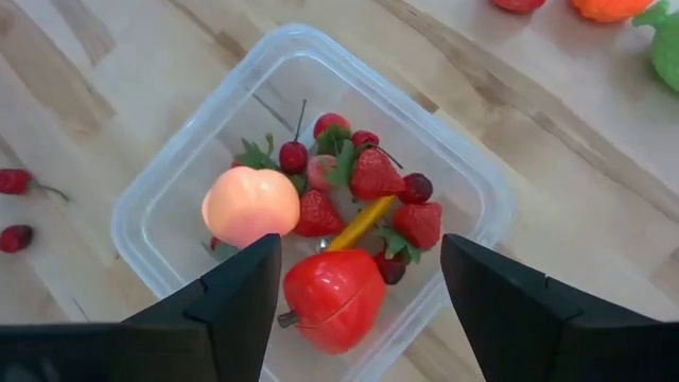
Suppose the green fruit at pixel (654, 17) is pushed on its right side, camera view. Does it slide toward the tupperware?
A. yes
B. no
A
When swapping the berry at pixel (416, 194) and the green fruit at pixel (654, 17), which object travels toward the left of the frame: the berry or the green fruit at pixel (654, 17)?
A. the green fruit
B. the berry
A
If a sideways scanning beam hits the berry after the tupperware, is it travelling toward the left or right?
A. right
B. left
A
